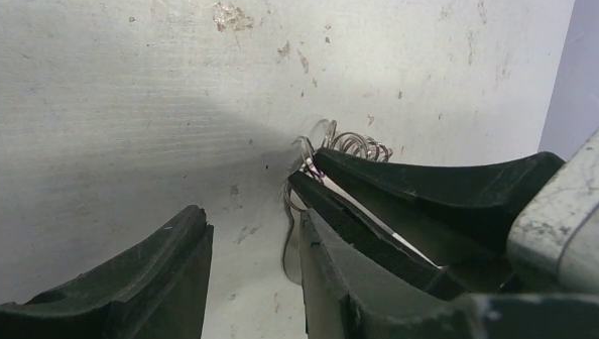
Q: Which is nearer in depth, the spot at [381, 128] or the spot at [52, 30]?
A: The spot at [52, 30].
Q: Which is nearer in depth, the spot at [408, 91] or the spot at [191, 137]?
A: The spot at [191, 137].
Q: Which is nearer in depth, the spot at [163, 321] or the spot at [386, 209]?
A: The spot at [163, 321].
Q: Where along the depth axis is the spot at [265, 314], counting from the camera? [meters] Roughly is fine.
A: Around 0.24 m.
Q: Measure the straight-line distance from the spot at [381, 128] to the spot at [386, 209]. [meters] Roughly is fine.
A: Around 0.12 m.
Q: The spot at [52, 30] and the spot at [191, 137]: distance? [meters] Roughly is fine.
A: Around 0.06 m.
